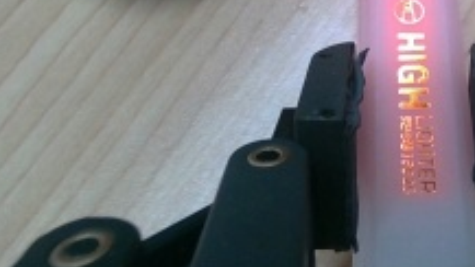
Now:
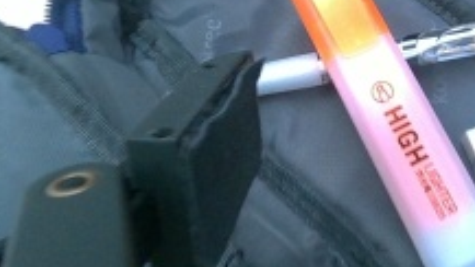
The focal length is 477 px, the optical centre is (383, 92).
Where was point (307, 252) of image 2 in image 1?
out of view
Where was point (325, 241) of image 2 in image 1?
out of view
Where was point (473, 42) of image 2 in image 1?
out of view
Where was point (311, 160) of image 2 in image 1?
out of view
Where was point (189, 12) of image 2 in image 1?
out of view
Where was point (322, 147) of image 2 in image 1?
out of view
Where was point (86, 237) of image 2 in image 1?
on the gripper
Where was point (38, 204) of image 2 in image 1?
on the gripper
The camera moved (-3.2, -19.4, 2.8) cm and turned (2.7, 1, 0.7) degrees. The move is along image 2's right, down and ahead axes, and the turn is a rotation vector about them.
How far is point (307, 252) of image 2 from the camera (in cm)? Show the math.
Same point in image 1: out of view, so can't triangulate
Depth ≈ 14.8 cm
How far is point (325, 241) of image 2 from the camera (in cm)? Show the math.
Same point in image 1: out of view, so can't triangulate
Depth ≈ 15.2 cm
